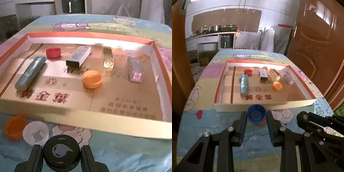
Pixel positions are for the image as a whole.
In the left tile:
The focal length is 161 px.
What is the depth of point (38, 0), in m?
1.444
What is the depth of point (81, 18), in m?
0.513
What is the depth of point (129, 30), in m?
0.409
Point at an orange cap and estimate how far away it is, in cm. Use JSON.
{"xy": [15, 127], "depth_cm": 19.5}
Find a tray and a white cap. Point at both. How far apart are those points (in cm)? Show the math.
Tray: pixel (118, 129), depth ~ 17.5 cm
White cap: pixel (36, 133), depth ~ 18.5 cm
Offset across the image ~ 9.4 cm
Depth offset = 18.5 - 17.5 = 1.0 cm
Straight-line distance = sqrt(offset across the image**2 + depth offset**2) = sqrt(9.4**2 + 1.0**2) = 9.5 cm
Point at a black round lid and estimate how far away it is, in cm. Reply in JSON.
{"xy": [62, 152], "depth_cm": 11.8}
